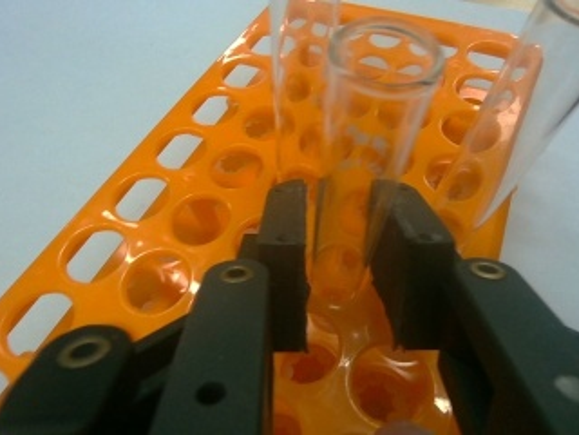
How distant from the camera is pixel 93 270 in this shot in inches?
6.73

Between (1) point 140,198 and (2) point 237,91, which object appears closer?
(2) point 237,91

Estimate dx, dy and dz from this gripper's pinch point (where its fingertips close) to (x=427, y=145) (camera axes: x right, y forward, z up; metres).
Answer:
(0.032, 0.018, 0.033)

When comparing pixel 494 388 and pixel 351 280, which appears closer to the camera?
pixel 494 388

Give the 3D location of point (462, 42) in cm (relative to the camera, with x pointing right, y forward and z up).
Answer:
(7.4, 16.3, 7.4)

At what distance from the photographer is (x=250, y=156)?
5.38 inches

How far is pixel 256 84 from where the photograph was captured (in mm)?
157

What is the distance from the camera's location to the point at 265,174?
12.9 centimetres

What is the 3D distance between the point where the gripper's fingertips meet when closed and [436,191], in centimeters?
3.6

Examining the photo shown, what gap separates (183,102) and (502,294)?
0.130 metres

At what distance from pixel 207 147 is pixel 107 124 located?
4.45 inches

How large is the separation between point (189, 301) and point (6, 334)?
49mm

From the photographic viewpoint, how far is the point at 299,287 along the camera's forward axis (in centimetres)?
7.8

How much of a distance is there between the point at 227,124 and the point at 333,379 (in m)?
0.097

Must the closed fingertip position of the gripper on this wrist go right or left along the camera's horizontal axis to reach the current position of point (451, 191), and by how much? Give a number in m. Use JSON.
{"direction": "right", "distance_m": 0.034}

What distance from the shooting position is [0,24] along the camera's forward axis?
28.9 cm

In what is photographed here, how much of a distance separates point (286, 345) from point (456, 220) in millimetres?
62

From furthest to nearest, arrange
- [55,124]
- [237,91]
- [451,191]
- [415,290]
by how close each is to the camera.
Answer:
[55,124], [237,91], [451,191], [415,290]

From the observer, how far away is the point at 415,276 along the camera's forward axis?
0.077m

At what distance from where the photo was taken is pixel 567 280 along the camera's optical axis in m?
0.151

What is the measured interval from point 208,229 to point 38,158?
0.464 ft

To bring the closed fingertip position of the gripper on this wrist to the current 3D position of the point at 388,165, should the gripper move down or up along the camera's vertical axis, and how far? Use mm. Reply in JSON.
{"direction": "up", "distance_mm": 18}

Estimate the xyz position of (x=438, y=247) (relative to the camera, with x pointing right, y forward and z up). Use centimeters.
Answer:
(2.9, 7.5, -0.6)

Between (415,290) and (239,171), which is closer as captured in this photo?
(415,290)

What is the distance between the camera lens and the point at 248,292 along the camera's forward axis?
7.0 centimetres

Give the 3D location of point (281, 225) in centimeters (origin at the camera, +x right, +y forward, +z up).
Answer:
(-0.2, 8.3, -0.2)

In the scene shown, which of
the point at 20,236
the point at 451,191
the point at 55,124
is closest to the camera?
the point at 451,191
